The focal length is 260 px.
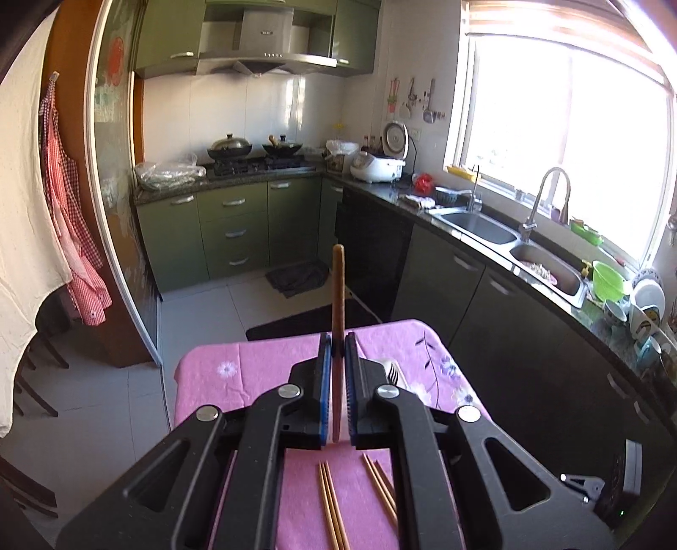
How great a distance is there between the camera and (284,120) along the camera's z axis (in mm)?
1861

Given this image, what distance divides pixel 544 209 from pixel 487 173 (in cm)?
46.9

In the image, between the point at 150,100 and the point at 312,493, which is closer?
the point at 312,493

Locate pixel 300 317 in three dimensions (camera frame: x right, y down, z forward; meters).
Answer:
(-0.226, 0.259, 1.645)

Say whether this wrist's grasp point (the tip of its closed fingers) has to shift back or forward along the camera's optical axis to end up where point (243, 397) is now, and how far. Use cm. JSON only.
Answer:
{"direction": "forward", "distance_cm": 29.6}

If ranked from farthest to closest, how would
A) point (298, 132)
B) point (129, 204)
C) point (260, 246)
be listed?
point (298, 132), point (260, 246), point (129, 204)

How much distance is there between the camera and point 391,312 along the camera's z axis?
1450mm

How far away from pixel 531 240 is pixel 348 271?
115.6cm

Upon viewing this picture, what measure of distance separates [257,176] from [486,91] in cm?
160.4

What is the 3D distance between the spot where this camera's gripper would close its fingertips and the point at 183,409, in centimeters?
43.0

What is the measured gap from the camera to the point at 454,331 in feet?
3.481

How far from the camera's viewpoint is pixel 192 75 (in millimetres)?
1261

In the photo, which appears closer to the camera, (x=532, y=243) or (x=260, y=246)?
(x=532, y=243)

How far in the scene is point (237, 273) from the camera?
5.984ft

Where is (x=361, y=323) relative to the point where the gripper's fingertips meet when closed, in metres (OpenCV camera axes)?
(0.159, 0.254, 1.469)

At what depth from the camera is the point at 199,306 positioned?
162.1cm

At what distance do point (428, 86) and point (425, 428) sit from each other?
194.8 cm

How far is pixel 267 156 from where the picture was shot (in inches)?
71.70

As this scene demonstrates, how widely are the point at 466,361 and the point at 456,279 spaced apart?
385 mm

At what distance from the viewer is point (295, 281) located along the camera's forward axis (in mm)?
1941

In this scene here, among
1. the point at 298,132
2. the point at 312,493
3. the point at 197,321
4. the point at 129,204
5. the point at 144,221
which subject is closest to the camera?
the point at 312,493

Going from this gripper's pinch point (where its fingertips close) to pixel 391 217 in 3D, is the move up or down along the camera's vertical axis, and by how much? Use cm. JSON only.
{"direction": "up", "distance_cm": 33.0}

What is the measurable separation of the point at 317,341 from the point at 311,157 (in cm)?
186.9

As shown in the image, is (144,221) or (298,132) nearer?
(144,221)

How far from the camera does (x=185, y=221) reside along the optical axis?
141.1 cm

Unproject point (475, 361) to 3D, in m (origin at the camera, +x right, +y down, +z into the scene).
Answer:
(0.608, 0.368, 0.975)

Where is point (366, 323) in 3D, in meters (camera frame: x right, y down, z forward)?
(0.191, 0.285, 1.607)
